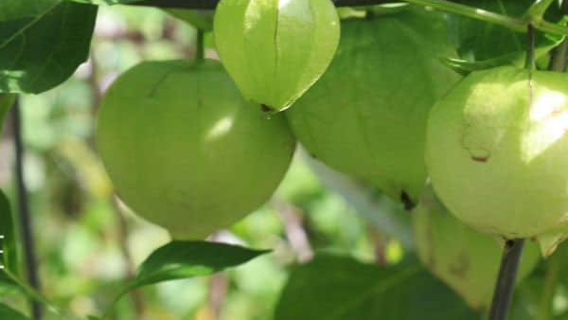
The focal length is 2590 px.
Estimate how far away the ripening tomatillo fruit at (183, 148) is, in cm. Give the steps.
Edge pixels: (96, 146), (295, 146)
Actual span ≈ 5.5 cm
Span in the image = 295 - 96 = 199 px
Distance = focal length * actual span / span in the image = 2590 * 5.5 / 199 = 71.6 cm
